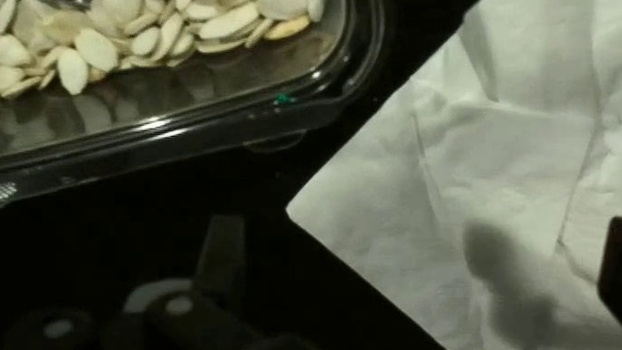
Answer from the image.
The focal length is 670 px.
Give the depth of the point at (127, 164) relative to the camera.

It's roughly 20.5 centimeters from the lens.

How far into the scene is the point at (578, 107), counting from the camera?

It's about 24.2 centimeters away.

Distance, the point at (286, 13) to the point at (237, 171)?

My estimate is 7.9 centimeters.

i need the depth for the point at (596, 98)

Somewhere near 24.1 centimeters.

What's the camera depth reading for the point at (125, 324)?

I'd say 11.8 centimeters.

